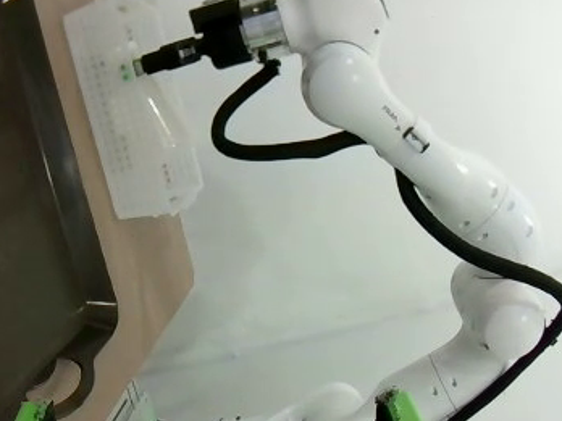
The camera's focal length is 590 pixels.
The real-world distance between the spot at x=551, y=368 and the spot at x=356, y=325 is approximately eighty-one centimetres.
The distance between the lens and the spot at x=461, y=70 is one hundred sixty-eight centimetres.
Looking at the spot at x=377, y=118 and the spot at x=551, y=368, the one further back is the spot at x=551, y=368.
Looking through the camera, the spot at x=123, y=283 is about sixty-nine centimetres away.
